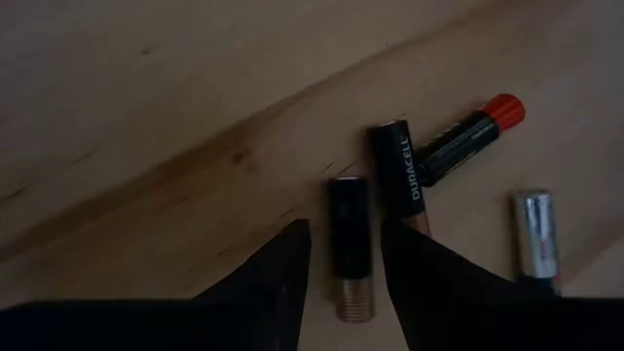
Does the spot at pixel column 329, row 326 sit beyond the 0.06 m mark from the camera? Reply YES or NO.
YES.
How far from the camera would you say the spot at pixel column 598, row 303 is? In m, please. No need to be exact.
Approximately 0.04 m.
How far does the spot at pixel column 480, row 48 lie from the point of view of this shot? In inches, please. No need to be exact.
It's 5 in away.
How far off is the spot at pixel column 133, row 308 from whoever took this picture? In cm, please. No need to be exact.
Depth: 3 cm.
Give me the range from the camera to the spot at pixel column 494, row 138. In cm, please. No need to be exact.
It's roughly 11 cm from the lens.
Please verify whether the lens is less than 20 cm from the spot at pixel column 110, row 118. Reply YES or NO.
YES.
